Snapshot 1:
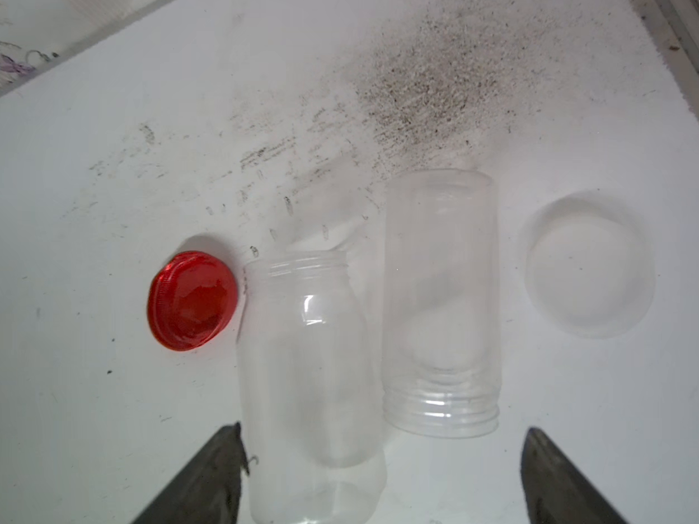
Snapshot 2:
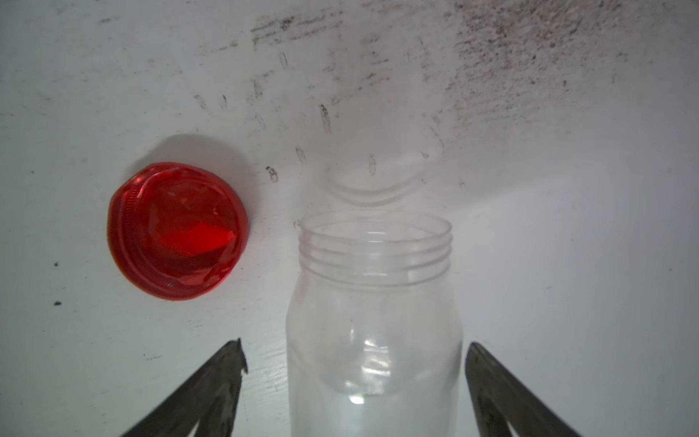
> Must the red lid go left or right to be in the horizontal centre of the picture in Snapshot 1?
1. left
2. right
2. right
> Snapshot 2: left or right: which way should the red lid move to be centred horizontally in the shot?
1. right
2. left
1. right
